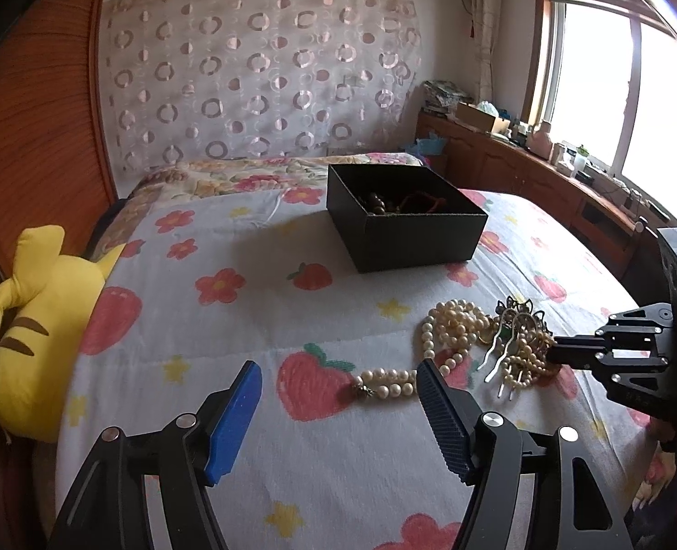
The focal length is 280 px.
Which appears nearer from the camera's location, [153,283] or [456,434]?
[456,434]

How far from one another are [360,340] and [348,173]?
0.196m

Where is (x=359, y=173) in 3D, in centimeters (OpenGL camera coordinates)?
(2.3, 11.6, -30.7)

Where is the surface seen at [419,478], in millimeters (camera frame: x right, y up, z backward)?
(44, -108, -117)

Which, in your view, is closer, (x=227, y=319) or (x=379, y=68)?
(x=227, y=319)

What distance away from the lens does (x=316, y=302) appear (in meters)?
0.215

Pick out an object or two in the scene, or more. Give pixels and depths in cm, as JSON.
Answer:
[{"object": "pearls", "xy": [388, 379], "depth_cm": 16.1}]

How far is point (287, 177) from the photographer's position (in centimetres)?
112.1

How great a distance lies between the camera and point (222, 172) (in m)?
1.113

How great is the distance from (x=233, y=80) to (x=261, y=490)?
207.0cm

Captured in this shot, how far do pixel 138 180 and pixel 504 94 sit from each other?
280.2 cm

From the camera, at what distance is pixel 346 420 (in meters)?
0.144

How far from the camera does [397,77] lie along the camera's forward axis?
5.654 feet

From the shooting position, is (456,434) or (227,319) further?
(227,319)

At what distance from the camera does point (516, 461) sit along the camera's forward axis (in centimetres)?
4.9

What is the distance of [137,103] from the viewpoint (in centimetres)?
127.6

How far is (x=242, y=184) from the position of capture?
103.8cm

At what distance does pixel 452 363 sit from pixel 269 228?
222mm
